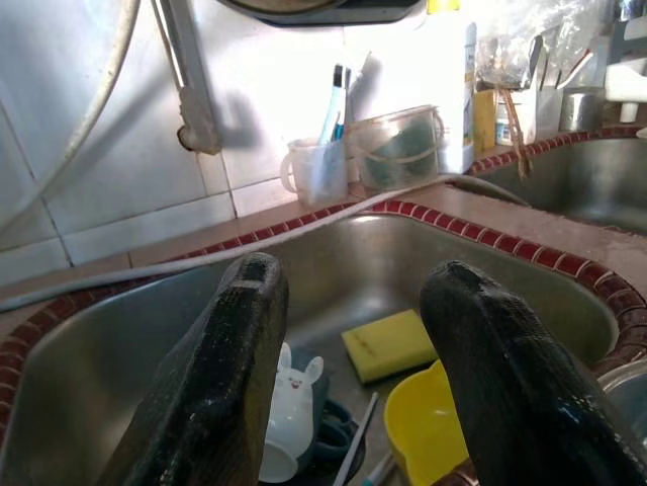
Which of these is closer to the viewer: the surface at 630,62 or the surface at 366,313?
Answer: The surface at 366,313
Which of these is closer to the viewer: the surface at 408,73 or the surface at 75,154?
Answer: The surface at 75,154
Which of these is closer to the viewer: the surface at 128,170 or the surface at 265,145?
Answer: The surface at 128,170
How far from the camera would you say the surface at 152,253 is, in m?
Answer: 0.458 meters
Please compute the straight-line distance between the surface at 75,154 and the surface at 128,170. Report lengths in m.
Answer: 0.057 meters
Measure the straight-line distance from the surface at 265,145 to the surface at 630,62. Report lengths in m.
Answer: 0.648 meters
